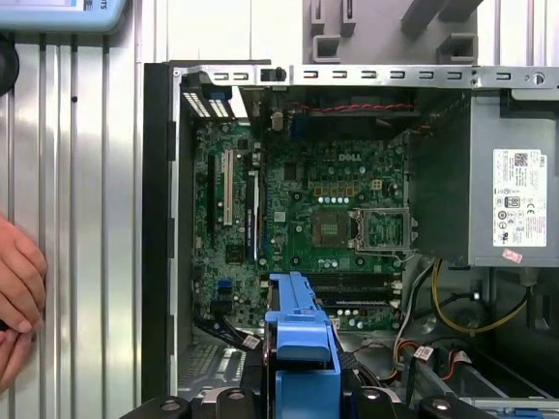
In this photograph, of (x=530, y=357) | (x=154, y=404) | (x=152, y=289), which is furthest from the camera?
(x=530, y=357)

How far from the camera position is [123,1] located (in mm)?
443

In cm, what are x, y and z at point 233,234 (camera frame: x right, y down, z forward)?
(-5.4, 2.9, 44.8)

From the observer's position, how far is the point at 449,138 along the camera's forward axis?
347 millimetres

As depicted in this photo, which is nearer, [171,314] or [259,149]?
[171,314]

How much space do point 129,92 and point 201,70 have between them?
0.22 meters

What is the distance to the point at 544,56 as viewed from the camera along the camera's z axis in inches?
18.61

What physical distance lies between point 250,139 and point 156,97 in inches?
6.56

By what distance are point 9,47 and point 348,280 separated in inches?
19.73

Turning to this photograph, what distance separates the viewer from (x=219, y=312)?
1.305ft

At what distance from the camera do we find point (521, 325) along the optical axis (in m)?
0.38

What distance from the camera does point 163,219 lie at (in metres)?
0.29

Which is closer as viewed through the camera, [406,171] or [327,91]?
[327,91]

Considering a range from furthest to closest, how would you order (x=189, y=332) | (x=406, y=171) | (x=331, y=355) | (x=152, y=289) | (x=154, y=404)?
(x=406, y=171) > (x=189, y=332) > (x=152, y=289) > (x=331, y=355) > (x=154, y=404)

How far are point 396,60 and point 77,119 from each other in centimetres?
39.6

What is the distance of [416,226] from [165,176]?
27.2 cm

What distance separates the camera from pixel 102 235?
0.47 metres

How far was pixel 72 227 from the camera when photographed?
1.541 feet

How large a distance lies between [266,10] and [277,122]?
0.16 metres

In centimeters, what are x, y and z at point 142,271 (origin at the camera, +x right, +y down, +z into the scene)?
(-10.5, 4.8, 29.1)

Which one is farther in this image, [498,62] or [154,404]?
[498,62]

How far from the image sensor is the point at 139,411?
100mm

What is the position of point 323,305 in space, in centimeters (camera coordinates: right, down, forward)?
(5.0, 10.9, 43.6)
